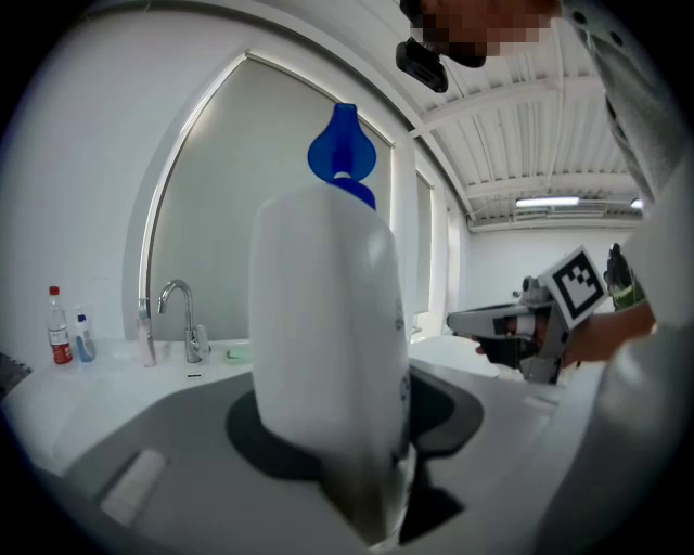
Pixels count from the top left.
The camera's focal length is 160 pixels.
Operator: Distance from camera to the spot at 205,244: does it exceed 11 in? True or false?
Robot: True
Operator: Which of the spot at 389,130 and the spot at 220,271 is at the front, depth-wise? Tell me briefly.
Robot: Going with the spot at 220,271.
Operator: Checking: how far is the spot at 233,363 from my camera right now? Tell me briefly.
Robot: Maybe 16.0 in.
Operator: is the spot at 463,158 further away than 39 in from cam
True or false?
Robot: True
